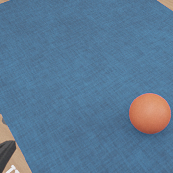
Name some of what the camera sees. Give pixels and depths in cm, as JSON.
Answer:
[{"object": "ball", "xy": [149, 113], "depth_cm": 22.3}]

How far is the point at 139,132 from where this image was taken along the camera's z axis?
255mm

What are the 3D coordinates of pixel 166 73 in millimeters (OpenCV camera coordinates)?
(105, -17, 301)

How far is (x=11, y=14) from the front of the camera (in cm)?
39.8

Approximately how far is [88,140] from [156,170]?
0.08 metres

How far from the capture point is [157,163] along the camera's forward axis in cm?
23.3

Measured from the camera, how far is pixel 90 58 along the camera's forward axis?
12.88 inches

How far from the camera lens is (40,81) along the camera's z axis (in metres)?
0.31

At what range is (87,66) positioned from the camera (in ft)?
1.04

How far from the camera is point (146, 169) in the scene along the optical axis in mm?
230

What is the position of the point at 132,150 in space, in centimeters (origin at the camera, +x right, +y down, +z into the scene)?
(4.9, 6.7, 24.4)

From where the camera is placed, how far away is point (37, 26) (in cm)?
37.5

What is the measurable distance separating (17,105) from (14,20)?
0.538 feet
